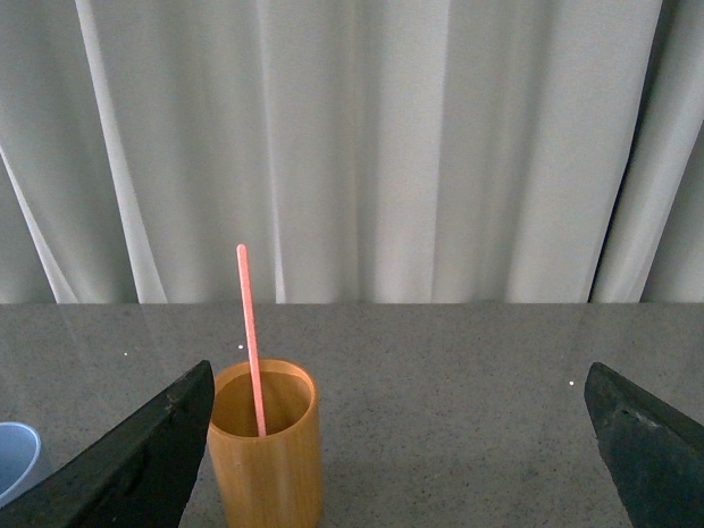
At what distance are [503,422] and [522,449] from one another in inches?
1.33

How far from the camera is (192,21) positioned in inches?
19.76

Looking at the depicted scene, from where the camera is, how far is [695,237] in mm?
617

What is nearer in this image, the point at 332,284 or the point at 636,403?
the point at 636,403

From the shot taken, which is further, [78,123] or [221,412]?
[78,123]

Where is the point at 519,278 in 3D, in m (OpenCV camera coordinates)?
(0.242, 0.021, 0.652)

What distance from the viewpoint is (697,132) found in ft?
1.75

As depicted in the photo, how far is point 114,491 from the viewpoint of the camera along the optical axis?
0.215 ft

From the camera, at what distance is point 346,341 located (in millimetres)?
578

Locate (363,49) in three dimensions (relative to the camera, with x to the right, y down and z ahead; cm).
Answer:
(1.4, -24.4, 51.6)

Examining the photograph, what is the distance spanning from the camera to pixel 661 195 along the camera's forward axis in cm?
57.3

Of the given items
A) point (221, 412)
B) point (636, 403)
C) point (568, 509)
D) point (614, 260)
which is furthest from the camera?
point (614, 260)

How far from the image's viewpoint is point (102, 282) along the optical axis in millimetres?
653

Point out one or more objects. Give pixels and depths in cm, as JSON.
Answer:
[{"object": "chopstick", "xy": [252, 336], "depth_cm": 34.0}, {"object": "holder", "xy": [265, 460], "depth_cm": 29.1}]

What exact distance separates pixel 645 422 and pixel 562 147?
0.54m

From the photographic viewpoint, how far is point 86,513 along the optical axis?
60 millimetres

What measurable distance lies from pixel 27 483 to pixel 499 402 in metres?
0.42

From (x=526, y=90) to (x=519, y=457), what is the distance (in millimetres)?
405
